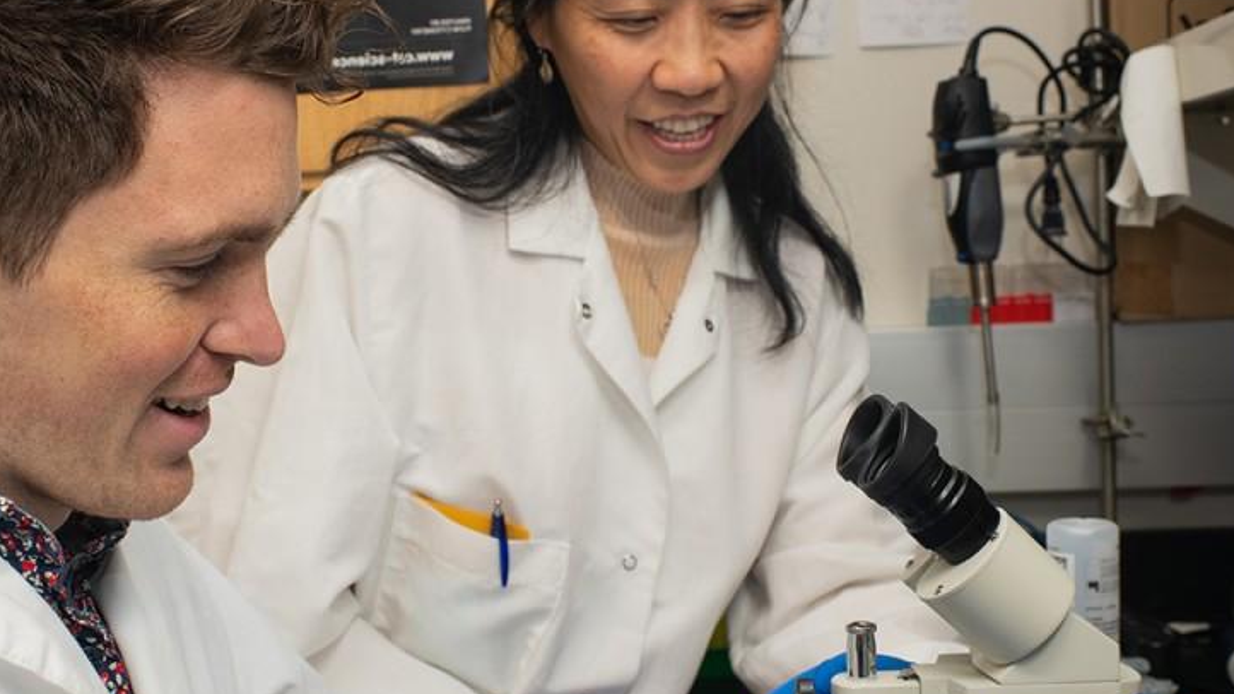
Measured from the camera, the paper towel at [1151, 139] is 2.1 metres away.
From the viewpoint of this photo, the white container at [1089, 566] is 1.9 metres away.
